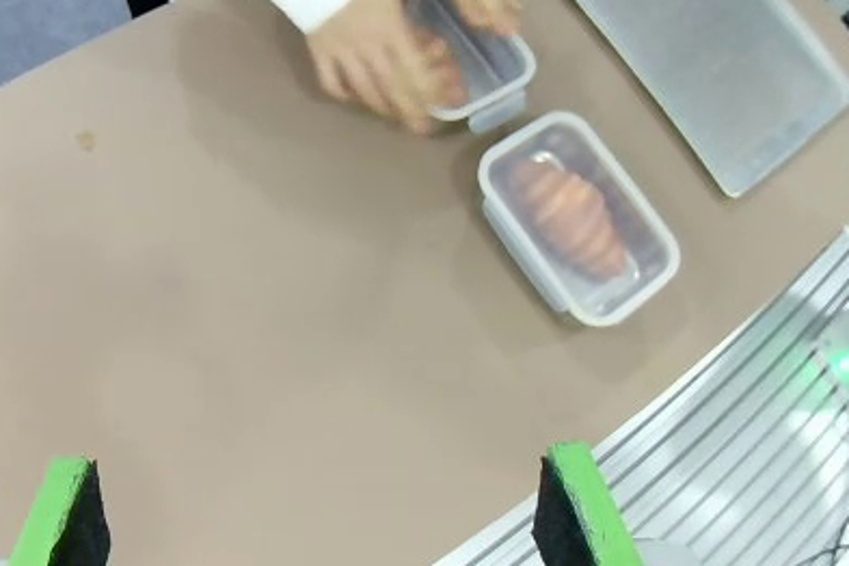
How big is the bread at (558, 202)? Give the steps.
Physical span ~ 14.3 cm
Endpoints: (519, 163), (624, 269)
Span in the image = sqrt((624 - 519)**2 + (269 - 163)**2) = 149 px
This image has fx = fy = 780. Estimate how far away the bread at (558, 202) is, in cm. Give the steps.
Depth = focal length * physical span / span in the image = 780 * 14.3 / 149 = 74.9 cm
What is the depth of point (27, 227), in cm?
68.5
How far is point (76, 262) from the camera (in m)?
0.680
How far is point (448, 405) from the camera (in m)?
0.674
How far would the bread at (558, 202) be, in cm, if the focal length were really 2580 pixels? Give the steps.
Depth = focal length * physical span / span in the image = 2580 * 14.3 / 149 = 247.6 cm
